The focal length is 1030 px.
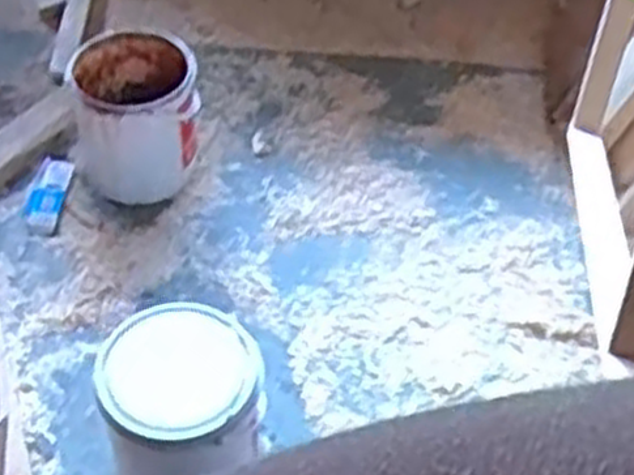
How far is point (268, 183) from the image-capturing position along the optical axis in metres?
1.587

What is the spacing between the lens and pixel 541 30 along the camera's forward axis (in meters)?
1.806

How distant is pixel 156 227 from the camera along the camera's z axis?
60.13 inches

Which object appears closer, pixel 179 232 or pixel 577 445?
pixel 577 445

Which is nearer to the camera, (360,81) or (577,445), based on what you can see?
(577,445)

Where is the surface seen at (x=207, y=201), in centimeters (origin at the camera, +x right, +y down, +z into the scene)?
(-16.7, -5.5, 156.5)

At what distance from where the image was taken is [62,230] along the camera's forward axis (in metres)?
1.537

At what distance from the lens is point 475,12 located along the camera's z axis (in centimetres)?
184.9

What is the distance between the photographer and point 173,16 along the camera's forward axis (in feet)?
5.854

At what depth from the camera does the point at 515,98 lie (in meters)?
1.727

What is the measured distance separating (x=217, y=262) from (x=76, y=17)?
59.7 cm

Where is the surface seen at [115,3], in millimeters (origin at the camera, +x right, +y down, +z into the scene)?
(-359, -419, 1823)

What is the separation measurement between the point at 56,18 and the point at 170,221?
0.553 m

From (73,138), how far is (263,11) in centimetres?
45.5

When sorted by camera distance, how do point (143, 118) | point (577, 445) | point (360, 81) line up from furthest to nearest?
point (360, 81)
point (143, 118)
point (577, 445)

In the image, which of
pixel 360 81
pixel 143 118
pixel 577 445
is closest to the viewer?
pixel 577 445

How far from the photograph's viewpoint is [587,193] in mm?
1288

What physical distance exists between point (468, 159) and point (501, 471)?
1.502 meters

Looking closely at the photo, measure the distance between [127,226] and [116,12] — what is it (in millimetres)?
486

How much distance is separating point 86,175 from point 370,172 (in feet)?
1.446

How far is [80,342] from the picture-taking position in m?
1.400

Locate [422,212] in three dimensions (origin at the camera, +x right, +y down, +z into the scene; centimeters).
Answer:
(15.8, -3.8, 155.9)

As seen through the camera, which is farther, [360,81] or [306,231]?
[360,81]
